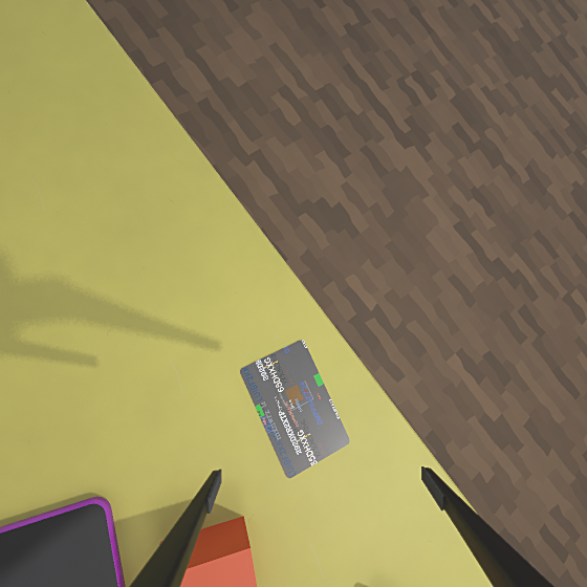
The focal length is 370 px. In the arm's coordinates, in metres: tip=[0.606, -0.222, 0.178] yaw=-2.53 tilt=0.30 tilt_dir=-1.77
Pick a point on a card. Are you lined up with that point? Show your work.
Card: pixel (295, 408)
Spot straight below the gripper: (274, 425)
Offset right in the picture ≈ 0.015 m
Offset up in the picture ≈ 0.011 m
Picture right, in the arm's axes = (cos(yaw), sin(yaw)) = (cos(-2.53), sin(-2.53)) = (-0.819, -0.574)
Picture up, in the arm's axes = (-sin(yaw), cos(yaw)) = (0.574, -0.819)
Move = offset right × picture right + offset up × picture up = 0.015 × (-0.819, -0.574) + 0.011 × (0.574, -0.819) = (-0.006, -0.018) m
New position = tip + move = (0.606, -0.222) + (-0.006, -0.018) = (0.600, -0.240) m
Distance to move = √((-0.006)² + (-0.018)²) = 0.019 m
Lined up (within 0.02 m)? 0.019 < 0.02, so yes
